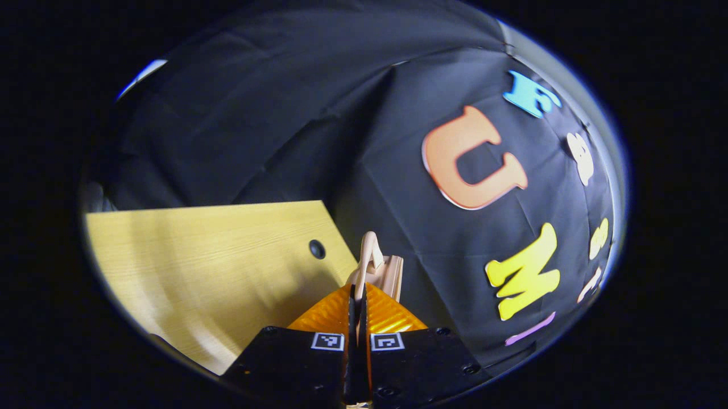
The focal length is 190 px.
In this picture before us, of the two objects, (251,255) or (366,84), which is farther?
(366,84)

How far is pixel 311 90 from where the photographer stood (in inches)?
14.96

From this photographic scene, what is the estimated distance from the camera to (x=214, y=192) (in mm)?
478

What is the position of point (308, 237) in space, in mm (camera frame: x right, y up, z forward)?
(-120, -78, 377)

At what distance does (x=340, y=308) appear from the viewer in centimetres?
9.3

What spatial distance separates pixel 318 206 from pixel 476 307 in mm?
619

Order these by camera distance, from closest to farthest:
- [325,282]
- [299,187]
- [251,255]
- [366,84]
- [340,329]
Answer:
[340,329] → [251,255] → [325,282] → [366,84] → [299,187]

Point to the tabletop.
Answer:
[199, 255]

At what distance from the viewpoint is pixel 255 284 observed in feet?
0.660

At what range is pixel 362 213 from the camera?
0.485 meters

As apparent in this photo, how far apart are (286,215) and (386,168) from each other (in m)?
0.279

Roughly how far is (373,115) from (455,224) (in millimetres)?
400

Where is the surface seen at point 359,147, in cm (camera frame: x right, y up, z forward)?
(-0.9, 18.3, 47.0)

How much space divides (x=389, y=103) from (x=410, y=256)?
0.486 meters

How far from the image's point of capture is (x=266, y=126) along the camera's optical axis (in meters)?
0.410

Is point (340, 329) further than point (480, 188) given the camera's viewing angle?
No

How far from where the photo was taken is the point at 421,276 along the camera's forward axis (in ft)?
1.493

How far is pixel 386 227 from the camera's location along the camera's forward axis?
47.1 centimetres
